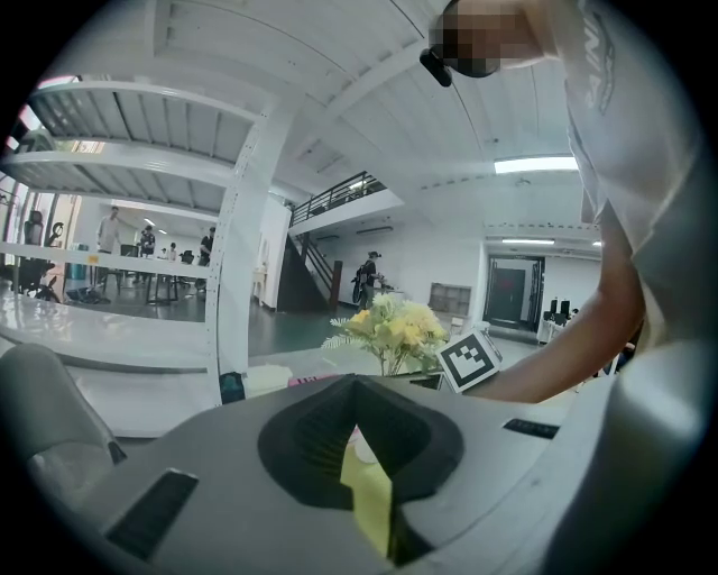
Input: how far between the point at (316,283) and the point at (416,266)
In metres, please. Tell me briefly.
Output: The distance is about 2.80 m.
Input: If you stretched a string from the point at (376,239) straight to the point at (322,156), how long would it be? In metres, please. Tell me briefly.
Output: It's about 4.20 m.
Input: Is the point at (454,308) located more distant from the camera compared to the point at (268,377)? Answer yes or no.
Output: yes
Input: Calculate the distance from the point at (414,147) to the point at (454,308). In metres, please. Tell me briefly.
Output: About 3.01 m.
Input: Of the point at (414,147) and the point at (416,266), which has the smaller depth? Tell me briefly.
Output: It's the point at (414,147).
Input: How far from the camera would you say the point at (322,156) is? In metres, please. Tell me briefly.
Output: 5.56 m, roughly.
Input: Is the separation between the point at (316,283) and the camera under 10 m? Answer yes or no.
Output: yes
